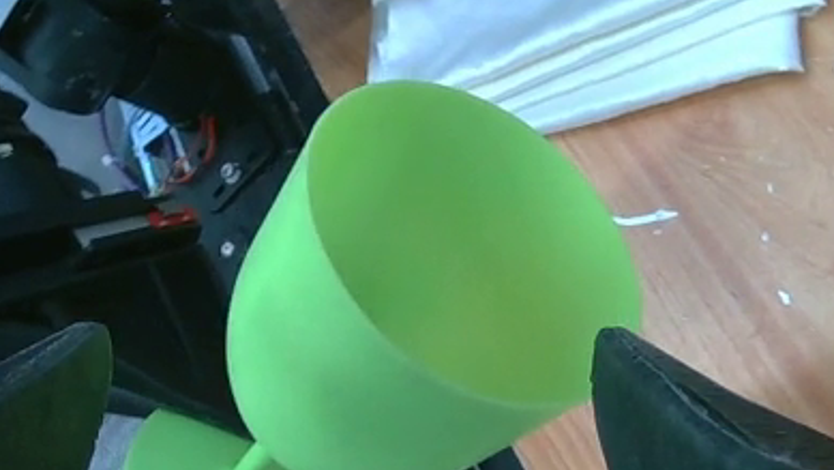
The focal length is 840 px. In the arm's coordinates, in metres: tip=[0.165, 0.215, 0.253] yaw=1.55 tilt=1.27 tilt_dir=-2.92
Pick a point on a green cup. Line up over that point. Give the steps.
Green cup: pixel (436, 269)
Where the gripper would land: (368, 351)
Gap right in the picture: about -0.009 m, ignoring height (the point only appears right of the landing spot because of the viewpoint)
Gap up in the picture: about 0.027 m
Picture right, in the arm's axes = (cos(yaw), sin(yaw)) = (cos(1.55), sin(1.55)) = (0.021, 1.000)
Picture up, in the arm's axes = (-sin(yaw), cos(yaw)) = (-1.000, 0.021)
Move = gap right * picture right + gap up * picture up = -0.009 * (0.021, 1.000) + 0.027 * (-1.000, 0.021) = (-0.027, -0.008) m
Target = tip + move = (0.165, 0.215) + (-0.027, -0.008) = (0.138, 0.207) m
Distance to move = sqrt((-0.027)^2 + (-0.008)^2) = 0.028 m
Lined up already (within 0.02 m)? 0.028 >= 0.02, so no
